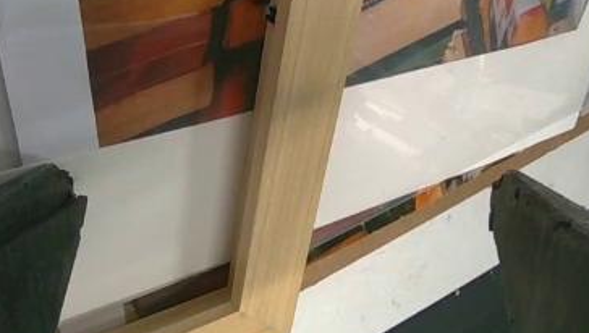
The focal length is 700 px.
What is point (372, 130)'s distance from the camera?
0.710 ft

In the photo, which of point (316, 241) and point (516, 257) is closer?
point (516, 257)

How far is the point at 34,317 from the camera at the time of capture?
12.9cm

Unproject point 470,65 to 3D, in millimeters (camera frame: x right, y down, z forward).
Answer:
(59, -34, 231)

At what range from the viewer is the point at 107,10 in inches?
5.56

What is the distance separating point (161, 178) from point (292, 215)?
1.55 inches

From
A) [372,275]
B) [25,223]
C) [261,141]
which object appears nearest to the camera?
[25,223]

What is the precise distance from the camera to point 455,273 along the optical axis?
315 millimetres

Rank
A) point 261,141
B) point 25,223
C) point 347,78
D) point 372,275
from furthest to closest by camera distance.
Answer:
point 372,275, point 347,78, point 261,141, point 25,223

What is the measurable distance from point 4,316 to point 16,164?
0.138 feet

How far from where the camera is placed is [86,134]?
15.4 cm

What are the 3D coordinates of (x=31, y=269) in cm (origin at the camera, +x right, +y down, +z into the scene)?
(-4.7, 1.8, 12.6)

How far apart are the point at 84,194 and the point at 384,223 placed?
11.9 cm

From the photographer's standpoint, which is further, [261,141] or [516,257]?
[261,141]

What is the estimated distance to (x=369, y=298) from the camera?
0.28m

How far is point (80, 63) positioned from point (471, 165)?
168 millimetres

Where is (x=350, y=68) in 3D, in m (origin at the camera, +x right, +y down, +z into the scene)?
(0.016, -0.028, 0.195)

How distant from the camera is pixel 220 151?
18.2 centimetres

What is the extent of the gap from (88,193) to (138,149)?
0.01m

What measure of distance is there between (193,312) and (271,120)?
6.1cm

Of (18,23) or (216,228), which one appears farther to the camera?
(216,228)

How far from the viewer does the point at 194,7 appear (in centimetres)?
15.4

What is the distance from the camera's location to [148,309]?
0.633 feet
